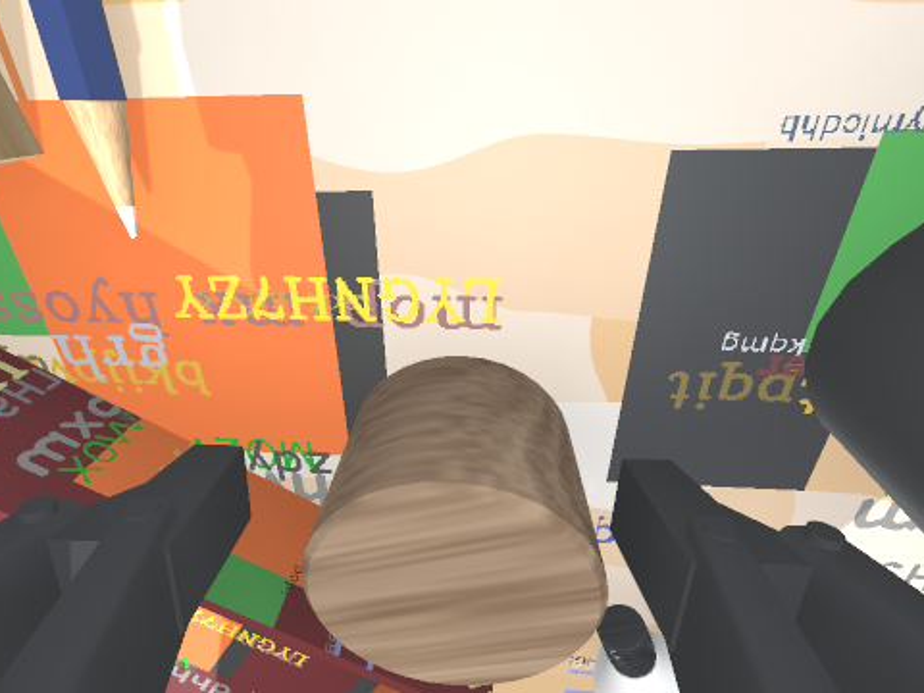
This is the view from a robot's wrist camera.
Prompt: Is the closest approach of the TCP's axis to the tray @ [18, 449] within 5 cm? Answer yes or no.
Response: No

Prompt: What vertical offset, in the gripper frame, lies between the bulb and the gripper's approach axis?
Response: 4.8 cm down

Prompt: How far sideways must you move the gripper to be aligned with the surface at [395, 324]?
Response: 0.8 cm to the left

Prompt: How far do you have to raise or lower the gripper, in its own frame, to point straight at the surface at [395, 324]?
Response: 3.0 cm up

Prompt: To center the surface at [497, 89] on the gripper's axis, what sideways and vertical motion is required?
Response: 1.1 cm to the right; 7.2 cm up

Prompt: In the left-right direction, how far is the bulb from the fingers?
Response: 4.7 cm to the right

